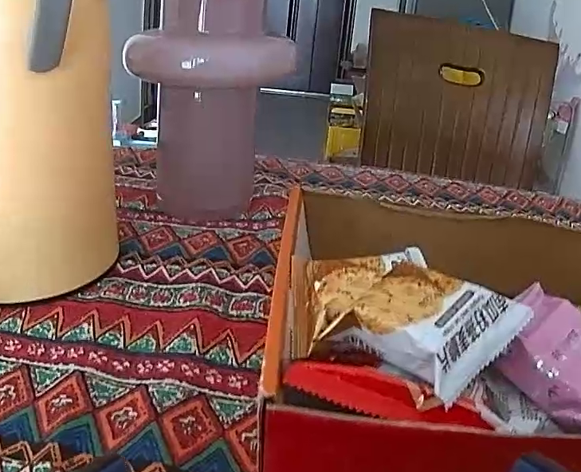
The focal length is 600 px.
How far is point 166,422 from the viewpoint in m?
0.283

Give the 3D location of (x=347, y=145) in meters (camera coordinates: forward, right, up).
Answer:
(2.375, 0.227, 0.366)

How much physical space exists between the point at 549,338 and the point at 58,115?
29.9 centimetres

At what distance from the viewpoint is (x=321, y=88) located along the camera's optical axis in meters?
4.654

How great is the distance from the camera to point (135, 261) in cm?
44.1

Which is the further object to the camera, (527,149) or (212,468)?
(527,149)

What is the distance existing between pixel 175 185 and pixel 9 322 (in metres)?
0.204

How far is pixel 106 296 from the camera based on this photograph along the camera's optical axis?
39.1 centimetres

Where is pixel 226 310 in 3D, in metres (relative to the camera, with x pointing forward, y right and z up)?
(0.388, -0.042, -0.048)

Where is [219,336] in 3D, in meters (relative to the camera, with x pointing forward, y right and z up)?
(0.361, -0.044, -0.061)

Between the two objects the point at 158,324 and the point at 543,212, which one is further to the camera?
the point at 543,212

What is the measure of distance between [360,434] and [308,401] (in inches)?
1.02

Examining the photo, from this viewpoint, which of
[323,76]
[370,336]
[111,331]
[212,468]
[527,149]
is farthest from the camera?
[323,76]

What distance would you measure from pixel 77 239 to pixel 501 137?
1.013 meters

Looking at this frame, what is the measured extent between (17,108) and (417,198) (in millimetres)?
422

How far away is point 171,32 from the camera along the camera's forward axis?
468 mm

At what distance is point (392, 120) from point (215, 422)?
3.273 feet

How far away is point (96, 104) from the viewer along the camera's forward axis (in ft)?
1.214

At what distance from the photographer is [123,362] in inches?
13.03

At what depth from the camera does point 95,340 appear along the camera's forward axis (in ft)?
1.129

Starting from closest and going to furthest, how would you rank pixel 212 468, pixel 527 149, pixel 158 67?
pixel 212 468, pixel 158 67, pixel 527 149

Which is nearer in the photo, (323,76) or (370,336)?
(370,336)

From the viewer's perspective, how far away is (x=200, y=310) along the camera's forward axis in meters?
0.380
